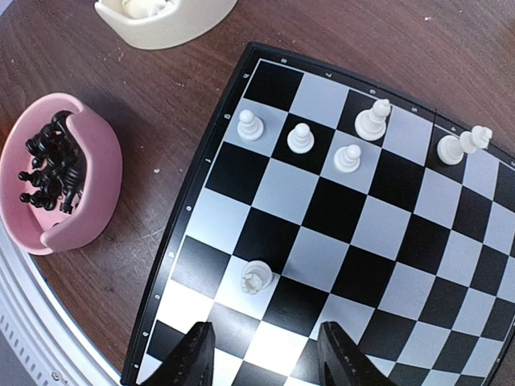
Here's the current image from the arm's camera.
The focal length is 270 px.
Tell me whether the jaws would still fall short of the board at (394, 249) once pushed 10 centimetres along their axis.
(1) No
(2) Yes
(1) No
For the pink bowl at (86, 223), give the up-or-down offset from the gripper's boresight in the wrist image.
up 0.3 centimetres
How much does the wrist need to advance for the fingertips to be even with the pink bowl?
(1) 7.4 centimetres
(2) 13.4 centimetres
(1) 7.4 centimetres
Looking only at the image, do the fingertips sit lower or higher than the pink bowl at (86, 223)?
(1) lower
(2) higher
(1) lower
